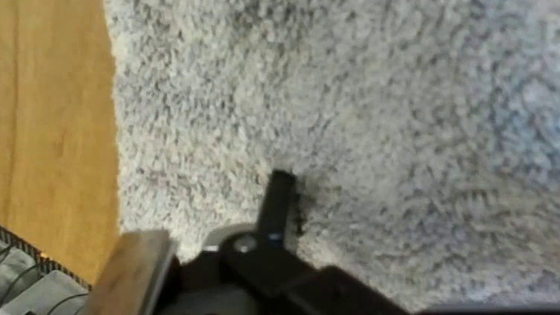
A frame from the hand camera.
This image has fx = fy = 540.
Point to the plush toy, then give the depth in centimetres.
No plush toy in view, so I can't say.
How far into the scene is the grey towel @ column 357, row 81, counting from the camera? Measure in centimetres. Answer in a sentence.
That's 13.5 cm.
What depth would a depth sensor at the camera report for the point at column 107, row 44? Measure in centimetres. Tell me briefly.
Estimated at 17.9 cm.
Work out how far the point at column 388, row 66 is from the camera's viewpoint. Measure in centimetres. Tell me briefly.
Somewhere near 12.9 cm.
